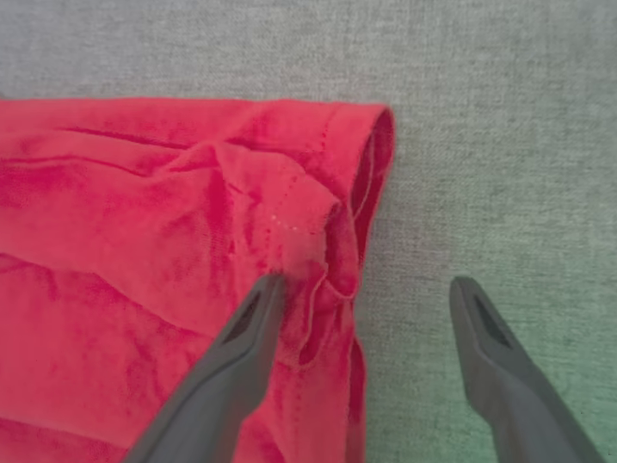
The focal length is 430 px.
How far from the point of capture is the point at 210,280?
0.127 m

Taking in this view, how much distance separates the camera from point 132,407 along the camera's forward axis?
134 mm

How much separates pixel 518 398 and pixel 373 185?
7.0 cm

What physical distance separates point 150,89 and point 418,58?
0.303 ft

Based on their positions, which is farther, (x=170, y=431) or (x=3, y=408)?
(x=3, y=408)

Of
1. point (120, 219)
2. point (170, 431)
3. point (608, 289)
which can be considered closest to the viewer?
point (170, 431)

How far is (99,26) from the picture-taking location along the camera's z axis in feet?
0.541

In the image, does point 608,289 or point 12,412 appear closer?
point 608,289

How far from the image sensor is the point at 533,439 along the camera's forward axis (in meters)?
0.060

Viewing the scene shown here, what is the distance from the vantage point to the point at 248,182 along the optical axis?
12.2cm

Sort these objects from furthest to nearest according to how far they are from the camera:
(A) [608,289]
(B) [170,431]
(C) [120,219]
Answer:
(C) [120,219] > (A) [608,289] > (B) [170,431]

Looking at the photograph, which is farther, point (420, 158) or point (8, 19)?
point (8, 19)

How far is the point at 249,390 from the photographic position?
0.082m

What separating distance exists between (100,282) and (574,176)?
0.476 feet

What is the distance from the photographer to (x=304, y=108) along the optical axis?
0.401ft

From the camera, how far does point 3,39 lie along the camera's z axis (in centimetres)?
18.1

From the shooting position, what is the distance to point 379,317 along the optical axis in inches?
4.70

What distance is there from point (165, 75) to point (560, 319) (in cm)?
14.5

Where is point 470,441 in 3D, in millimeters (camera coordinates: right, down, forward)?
(43, 55, 109)

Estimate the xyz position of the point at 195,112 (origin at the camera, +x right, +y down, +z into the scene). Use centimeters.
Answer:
(-3.5, -3.7, 13.5)

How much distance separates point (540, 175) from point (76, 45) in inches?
6.73

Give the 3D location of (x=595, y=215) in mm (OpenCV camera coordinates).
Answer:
(75, -4, 103)

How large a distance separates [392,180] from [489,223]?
0.029 metres
